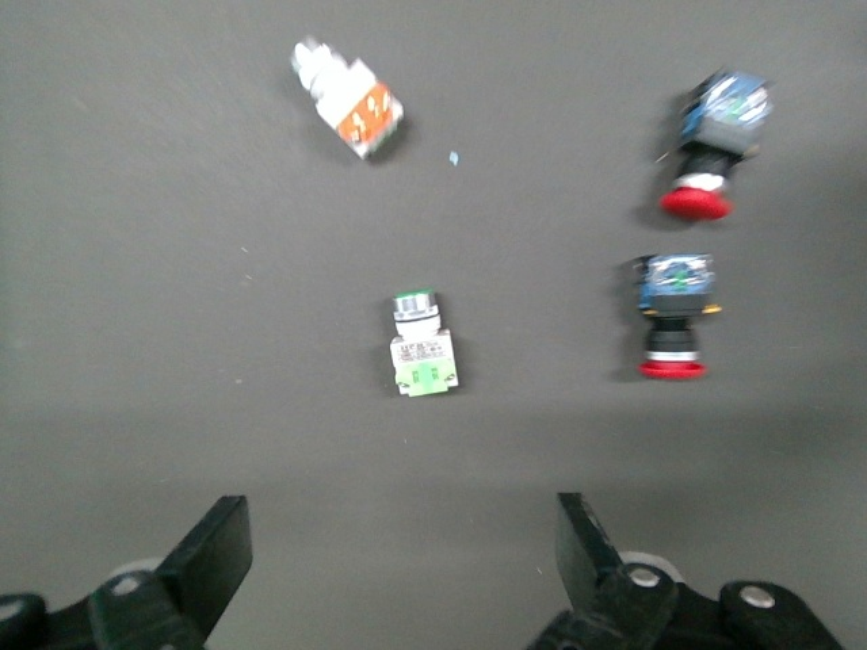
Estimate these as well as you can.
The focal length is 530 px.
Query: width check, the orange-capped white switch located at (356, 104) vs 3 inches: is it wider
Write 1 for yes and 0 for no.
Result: 0
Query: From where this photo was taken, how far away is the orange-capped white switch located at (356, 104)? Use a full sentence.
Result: The orange-capped white switch located at (356, 104) sits 294 millimetres from the camera.
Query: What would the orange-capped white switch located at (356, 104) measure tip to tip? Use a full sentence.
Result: The estimate for the length of the orange-capped white switch located at (356, 104) is 71 millimetres.
